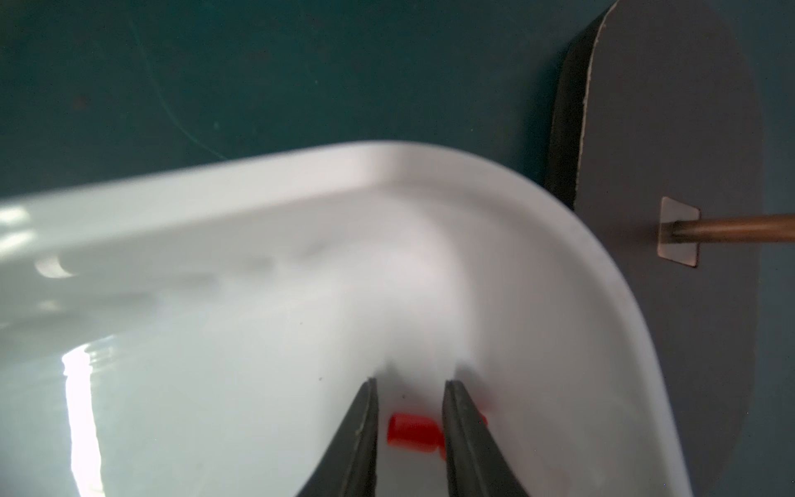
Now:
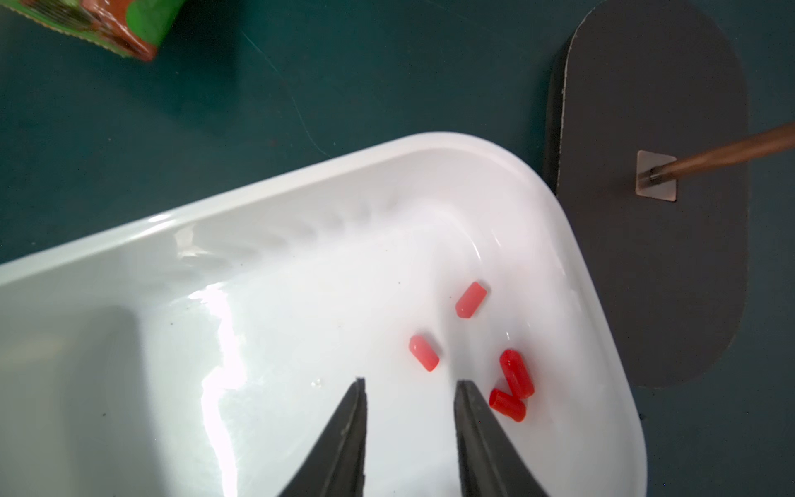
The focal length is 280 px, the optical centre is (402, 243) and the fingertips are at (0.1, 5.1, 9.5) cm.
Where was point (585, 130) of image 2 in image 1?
[608, 160]
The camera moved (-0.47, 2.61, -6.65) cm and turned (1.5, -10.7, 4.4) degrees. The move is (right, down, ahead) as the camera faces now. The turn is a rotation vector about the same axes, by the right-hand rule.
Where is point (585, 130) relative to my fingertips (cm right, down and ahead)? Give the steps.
In image 1: (608, 160)
Lens distortion: small
Without the rotation = (608, 160) rotated by (-1.5, 10.7, -4.4) degrees = (691, 134)
Disparity in x = 691 - 585 = 106 px
Pixels from centre = 691 - 402 = 289 px
Depth = (focal length × move right - pixels from centre × move ahead) / disparity = (280 × (-0.47) - 289 × (-6.65)) / 106 = (-131.6 - (-1921.85)) / 106 = 1790.25 / 106 = 16.9 cm
Right of the camera ≈ 11.1 cm
Down from the camera ≈ -6.4 cm
From the fingertips = (right, down, depth) - fingertips = (11.1, -6.4, 16.9) - (0.1, 5.1, 9.5) = (11.0, -11.5, 7.4) cm
Is that point where the fingertips would close? no
